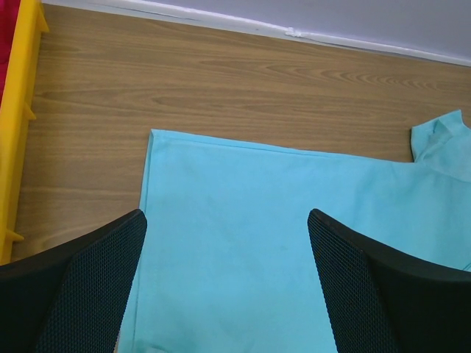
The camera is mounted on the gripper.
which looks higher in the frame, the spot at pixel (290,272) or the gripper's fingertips the gripper's fingertips
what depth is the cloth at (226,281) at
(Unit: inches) roughly 11.2 inches
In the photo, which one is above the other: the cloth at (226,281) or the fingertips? the fingertips
